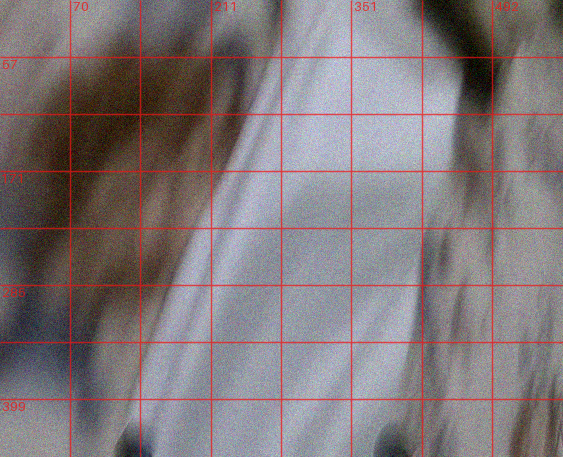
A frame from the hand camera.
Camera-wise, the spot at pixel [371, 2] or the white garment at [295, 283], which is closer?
The white garment at [295, 283]
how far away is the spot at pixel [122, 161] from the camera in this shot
~18.6 centimetres
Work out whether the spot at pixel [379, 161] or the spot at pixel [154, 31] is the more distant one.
The spot at pixel [379, 161]
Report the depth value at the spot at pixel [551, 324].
~61.0 centimetres
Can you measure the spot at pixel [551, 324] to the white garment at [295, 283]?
~58.3 centimetres
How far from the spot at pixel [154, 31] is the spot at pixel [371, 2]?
~23.9 centimetres
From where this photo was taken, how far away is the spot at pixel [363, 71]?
~32.9 centimetres
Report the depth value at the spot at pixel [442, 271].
~36.5 centimetres
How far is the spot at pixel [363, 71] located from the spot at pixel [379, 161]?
~7.8 centimetres
